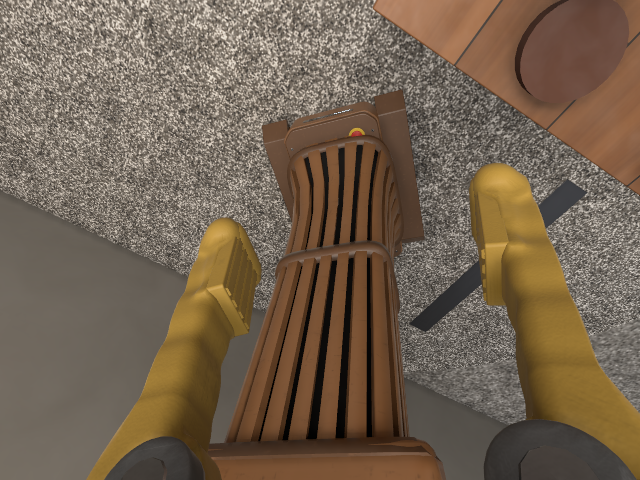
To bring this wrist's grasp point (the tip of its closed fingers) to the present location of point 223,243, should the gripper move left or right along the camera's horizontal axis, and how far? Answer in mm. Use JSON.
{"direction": "left", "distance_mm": 47}

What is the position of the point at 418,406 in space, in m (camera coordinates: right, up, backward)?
(0.514, -0.868, -1.892)

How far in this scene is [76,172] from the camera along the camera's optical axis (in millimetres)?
1475

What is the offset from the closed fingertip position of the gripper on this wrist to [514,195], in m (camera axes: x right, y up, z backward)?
(0.043, 0.008, 0.030)

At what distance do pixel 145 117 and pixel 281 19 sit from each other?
1.976 feet

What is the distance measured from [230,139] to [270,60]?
31.4 cm

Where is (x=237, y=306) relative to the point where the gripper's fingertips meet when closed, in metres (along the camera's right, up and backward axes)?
(-0.039, -0.025, 0.022)

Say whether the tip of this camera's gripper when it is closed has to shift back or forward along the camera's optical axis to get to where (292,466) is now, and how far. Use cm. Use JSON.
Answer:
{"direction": "forward", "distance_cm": 27.2}

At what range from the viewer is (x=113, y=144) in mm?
1388

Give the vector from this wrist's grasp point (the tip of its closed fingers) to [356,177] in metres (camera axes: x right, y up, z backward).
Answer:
(0.090, 0.172, -0.890)

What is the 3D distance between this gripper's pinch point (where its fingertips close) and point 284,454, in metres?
0.382

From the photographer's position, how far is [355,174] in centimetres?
103.0

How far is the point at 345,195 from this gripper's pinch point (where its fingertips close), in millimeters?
824

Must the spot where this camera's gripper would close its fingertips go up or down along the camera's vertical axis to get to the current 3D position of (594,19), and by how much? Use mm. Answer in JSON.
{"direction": "up", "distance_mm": 213}

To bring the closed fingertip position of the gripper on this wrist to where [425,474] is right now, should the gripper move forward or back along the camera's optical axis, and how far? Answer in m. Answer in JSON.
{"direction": "forward", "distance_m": 0.231}

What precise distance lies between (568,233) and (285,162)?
1.114m

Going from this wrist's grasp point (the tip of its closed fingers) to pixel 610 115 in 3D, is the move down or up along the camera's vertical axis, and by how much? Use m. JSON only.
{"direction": "up", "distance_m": 0.140}

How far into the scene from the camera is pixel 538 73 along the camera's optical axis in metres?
0.389

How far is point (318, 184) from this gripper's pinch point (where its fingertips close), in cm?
89.8

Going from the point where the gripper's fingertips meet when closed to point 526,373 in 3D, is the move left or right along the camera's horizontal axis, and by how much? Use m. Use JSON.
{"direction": "right", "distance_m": 0.026}
